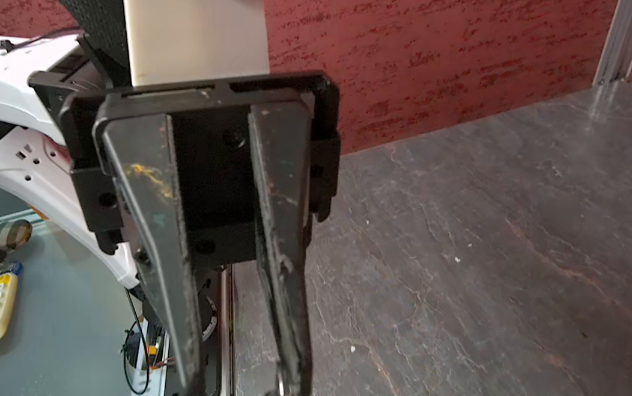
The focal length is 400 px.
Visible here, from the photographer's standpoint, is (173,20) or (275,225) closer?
(275,225)

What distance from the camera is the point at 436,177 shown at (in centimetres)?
67.0

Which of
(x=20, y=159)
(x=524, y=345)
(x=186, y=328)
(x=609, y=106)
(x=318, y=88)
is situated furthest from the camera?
(x=609, y=106)

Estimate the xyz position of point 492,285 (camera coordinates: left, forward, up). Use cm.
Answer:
(-21.7, 53.4, -10.1)

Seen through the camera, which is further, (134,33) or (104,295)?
(104,295)

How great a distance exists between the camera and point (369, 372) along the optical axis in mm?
485

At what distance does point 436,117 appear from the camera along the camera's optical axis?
79.4 cm

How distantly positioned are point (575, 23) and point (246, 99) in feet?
2.539

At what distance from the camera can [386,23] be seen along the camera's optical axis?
65.2 centimetres

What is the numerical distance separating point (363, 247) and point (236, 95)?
18.90 inches

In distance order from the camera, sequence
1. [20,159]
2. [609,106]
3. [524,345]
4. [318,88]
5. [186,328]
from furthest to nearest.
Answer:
[609,106] > [524,345] > [20,159] > [318,88] > [186,328]

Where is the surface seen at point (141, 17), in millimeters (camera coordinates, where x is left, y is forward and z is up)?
(60, 132, 58)

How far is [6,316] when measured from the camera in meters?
0.597

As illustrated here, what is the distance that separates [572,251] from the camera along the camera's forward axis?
1.803 feet

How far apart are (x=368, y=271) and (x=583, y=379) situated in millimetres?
250

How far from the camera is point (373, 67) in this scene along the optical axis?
69.7 centimetres

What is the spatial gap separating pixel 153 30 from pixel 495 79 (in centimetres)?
74.6

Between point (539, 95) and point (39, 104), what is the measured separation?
2.717ft

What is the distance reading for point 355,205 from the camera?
0.659m

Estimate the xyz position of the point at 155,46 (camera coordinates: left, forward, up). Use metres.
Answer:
(0.057, 0.136, 0.050)

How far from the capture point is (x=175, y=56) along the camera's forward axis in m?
0.138

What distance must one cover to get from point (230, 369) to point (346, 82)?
46.6 centimetres

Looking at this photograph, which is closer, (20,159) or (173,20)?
(173,20)
